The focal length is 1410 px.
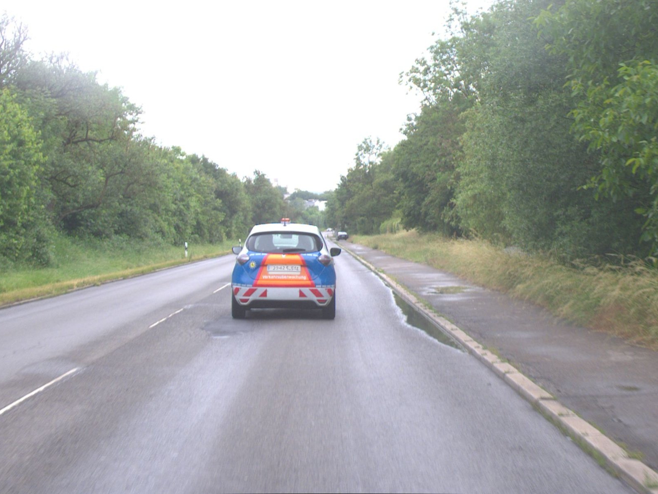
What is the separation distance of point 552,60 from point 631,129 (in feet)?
23.8

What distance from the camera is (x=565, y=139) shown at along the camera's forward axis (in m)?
25.5

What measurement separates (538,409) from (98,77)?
4927cm

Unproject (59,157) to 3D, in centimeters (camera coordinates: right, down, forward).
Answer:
(-973, -321, 5076)

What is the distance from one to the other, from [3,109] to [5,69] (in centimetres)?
1175

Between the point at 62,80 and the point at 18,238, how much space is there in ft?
39.9

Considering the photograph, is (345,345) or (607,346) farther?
(345,345)

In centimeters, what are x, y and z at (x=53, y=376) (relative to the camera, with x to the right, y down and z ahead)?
(-271, 126, 1388)

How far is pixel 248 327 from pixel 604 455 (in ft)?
38.4

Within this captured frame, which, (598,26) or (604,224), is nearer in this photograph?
(598,26)

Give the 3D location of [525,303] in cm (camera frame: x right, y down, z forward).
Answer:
(343, 98, 2461)

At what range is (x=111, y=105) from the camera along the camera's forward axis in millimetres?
67118

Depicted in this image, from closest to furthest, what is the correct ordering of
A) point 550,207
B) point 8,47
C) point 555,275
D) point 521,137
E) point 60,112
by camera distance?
point 555,275 < point 521,137 < point 550,207 < point 60,112 < point 8,47

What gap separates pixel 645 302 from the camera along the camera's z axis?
1680 cm

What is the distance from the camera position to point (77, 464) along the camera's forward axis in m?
8.79

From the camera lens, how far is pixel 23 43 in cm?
6058

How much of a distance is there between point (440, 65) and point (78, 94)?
21.3 metres

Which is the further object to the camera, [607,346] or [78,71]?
[78,71]

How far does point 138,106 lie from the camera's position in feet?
223

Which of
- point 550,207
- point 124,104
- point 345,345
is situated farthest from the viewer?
point 124,104

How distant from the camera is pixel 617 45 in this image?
20263mm

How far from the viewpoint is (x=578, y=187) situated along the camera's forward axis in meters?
27.3

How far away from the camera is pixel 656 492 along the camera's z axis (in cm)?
762
